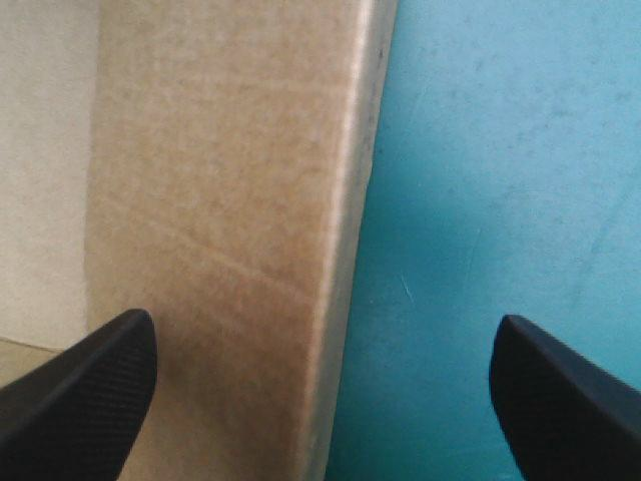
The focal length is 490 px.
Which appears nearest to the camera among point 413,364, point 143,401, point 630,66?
point 143,401

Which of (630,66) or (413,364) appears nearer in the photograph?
(630,66)

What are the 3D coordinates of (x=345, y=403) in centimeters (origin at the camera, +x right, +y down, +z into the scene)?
(1.1, 7.9, 21.1)

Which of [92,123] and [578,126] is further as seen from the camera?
[92,123]

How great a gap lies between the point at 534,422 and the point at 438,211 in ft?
0.331

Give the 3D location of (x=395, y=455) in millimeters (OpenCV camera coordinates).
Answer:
(32, 100, 209)

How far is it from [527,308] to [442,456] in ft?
0.235

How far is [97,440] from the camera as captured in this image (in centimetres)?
9.4

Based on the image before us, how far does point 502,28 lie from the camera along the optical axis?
7.09 inches

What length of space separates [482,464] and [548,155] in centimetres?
12.6

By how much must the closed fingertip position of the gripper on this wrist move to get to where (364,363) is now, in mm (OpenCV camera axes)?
(17, 28, 83)

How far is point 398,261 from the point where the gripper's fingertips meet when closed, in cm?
8.2

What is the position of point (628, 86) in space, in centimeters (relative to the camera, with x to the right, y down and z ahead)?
(10.9, -4.6, 17.6)

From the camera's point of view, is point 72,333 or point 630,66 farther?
point 72,333

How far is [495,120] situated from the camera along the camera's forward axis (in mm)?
184

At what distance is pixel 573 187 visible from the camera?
18.3 cm

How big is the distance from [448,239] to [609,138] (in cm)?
6.7

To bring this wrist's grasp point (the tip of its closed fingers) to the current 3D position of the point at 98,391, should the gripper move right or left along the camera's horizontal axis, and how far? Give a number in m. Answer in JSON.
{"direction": "left", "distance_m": 0.043}

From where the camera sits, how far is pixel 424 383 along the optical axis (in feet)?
0.665

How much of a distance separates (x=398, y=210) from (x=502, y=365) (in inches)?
3.48

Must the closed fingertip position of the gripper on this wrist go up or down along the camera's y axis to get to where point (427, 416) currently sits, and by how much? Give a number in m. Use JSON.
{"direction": "down", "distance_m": 0.050}

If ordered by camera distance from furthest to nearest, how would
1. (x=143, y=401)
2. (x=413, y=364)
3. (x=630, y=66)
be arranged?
(x=413, y=364) → (x=630, y=66) → (x=143, y=401)

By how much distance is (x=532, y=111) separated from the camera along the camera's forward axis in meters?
0.182

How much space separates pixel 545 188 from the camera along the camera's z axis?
0.185 meters

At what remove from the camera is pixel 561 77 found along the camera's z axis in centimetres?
17.9

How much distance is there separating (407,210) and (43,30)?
0.549 feet

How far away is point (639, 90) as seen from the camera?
0.576 ft
